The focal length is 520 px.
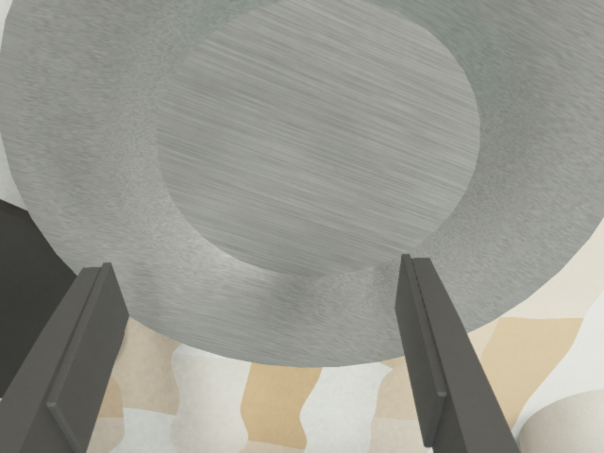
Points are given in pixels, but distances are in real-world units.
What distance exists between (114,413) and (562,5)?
20.4 centimetres

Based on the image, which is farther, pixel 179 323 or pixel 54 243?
pixel 179 323

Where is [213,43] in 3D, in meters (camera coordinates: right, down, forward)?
(-0.019, -0.039, 0.109)

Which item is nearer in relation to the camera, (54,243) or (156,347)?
(54,243)

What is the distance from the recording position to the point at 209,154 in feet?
0.414

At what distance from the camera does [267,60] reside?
0.366ft

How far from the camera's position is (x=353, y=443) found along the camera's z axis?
0.736ft

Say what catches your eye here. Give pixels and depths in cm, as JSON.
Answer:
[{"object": "plate", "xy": [318, 156], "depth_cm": 12.7}]

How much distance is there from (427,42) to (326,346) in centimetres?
9.4

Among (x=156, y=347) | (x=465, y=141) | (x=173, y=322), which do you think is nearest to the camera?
(x=465, y=141)

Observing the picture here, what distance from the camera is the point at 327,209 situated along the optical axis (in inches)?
5.41

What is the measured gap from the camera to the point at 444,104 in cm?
11.8

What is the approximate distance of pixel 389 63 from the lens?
0.368ft

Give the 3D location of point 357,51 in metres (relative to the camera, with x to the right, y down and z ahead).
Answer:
(0.012, -0.037, 0.110)

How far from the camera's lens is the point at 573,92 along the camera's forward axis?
109 millimetres

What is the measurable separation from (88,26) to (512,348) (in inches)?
6.47

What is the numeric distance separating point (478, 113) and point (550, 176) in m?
0.023

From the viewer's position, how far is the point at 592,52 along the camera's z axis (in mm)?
102
